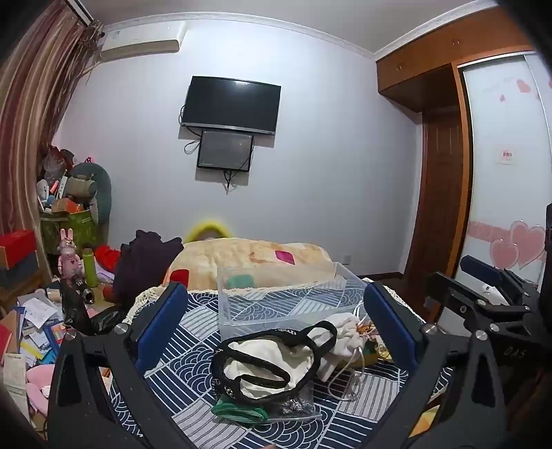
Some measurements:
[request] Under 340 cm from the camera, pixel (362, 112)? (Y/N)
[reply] Y
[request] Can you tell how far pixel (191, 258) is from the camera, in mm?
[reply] 766 mm
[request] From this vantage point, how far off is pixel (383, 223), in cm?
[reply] 204.6 cm
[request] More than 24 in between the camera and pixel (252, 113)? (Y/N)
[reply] Y
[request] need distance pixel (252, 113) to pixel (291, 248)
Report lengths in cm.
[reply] 109.3 cm
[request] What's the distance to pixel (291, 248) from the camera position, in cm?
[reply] 101.0 cm
